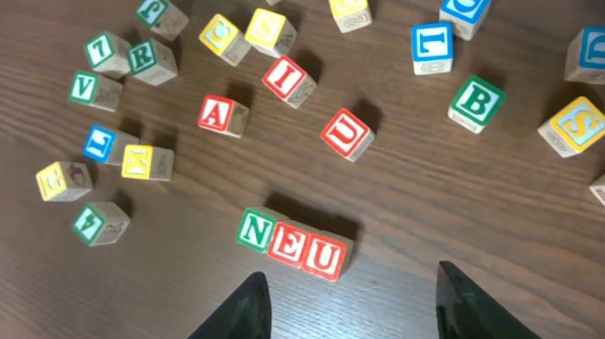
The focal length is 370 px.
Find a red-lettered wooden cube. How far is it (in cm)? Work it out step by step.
Location: (347, 135)
Endpoints: (336, 150), (360, 120)
Size in pixels = sqrt((360 - 336)^2 + (150 - 120)^2) = 38 px
Physical size: about 3.0 cm
Distance = focal length * physical size / size in pixels = 370 * 3.0 / 38 = 29.2 cm
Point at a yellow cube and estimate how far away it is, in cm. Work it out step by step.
Location: (574, 129)
Endpoints: (561, 110), (589, 145)
Size in pixels = sqrt((589 - 561)^2 + (145 - 110)^2) = 45 px
Physical size: about 3.0 cm
Distance = focal length * physical size / size in pixels = 370 * 3.0 / 45 = 24.7 cm
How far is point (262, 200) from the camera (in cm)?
33.3
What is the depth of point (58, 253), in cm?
38.0
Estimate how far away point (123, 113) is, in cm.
37.8
